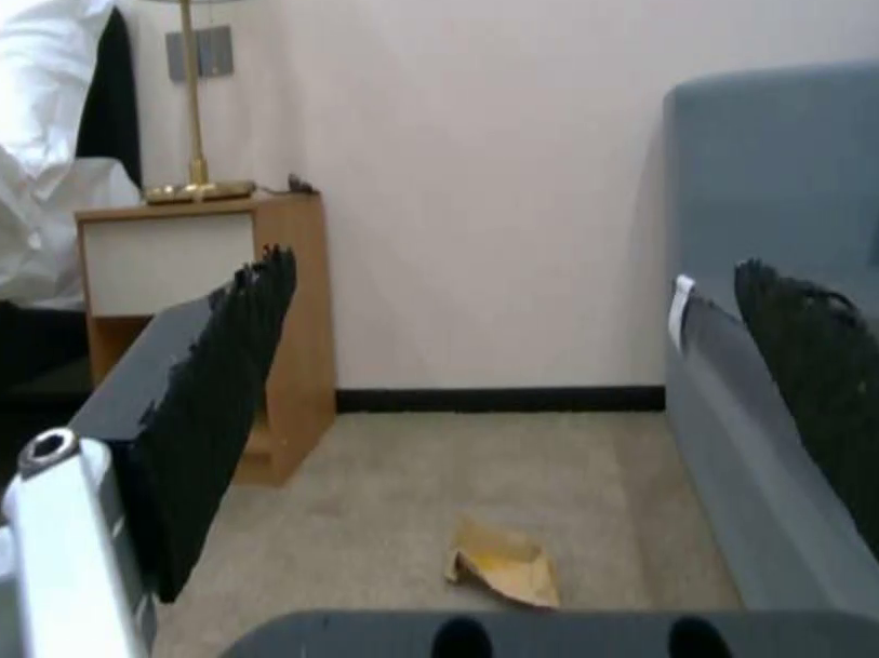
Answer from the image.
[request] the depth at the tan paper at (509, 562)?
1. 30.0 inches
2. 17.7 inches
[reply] 1
